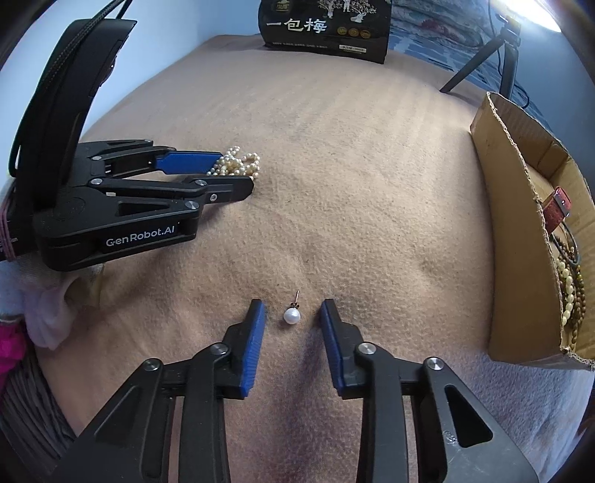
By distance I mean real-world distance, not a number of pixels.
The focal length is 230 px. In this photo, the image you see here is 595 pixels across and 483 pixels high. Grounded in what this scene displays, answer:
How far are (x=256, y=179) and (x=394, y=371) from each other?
15.1cm

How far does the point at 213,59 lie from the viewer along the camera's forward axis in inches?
12.88

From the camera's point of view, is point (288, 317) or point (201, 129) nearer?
point (288, 317)

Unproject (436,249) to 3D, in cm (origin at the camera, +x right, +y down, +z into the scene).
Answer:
(9.4, 0.2, 12.9)

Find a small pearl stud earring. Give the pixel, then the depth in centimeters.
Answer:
(291, 315), 11.6 centimeters

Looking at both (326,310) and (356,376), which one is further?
(326,310)

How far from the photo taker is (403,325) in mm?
112

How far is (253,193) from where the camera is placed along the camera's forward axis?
159 mm

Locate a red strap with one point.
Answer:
[557, 208]

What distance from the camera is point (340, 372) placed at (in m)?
0.069

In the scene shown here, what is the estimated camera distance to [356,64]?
0.268m

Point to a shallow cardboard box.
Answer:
[520,241]

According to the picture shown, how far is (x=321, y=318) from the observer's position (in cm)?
11.4

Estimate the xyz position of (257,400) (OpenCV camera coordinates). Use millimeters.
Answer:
(-19, 83, 102)

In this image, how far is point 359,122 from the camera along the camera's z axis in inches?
7.46

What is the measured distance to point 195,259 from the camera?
140mm

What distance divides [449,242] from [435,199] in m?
0.037

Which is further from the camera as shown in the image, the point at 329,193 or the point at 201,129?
the point at 201,129

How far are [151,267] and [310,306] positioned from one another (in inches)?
4.51

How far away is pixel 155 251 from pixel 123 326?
0.204 ft
